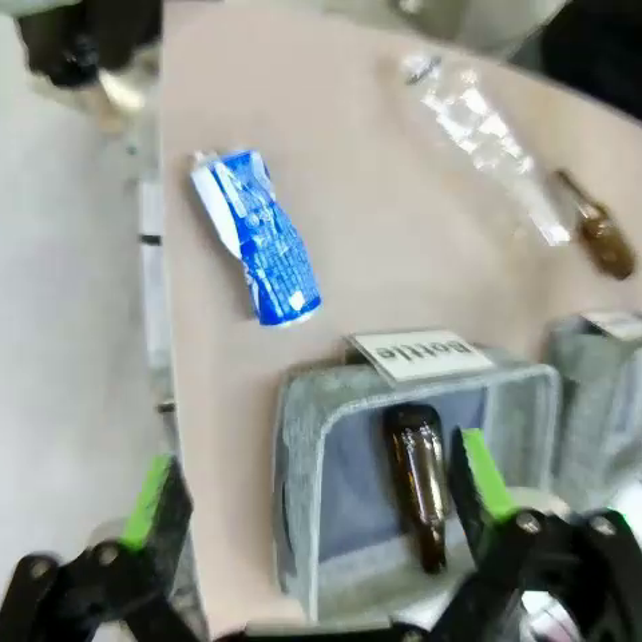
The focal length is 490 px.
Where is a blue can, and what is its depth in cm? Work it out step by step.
Location: (258, 237)
Edges: (220, 155), (300, 321)
Apparent size = sqrt((300 - 220)**2 + (321 - 155)**2) = 184 px
Real size ~ 13.1 cm
Distance = focal length * real size / apparent size = 490 * 13.1 / 184 = 34.9 cm
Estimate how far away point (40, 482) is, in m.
1.129
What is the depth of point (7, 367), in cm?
106.4
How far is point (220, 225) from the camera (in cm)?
33.2
